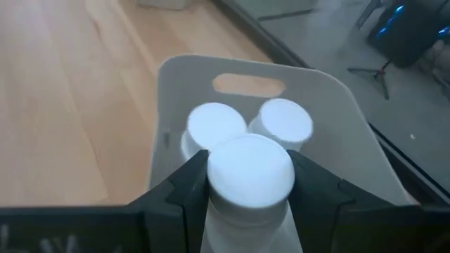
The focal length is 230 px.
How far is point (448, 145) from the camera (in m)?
1.73
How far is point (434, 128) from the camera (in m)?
1.83
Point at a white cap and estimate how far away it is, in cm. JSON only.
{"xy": [216, 122], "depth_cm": 14.0}
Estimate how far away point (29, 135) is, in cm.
18.5
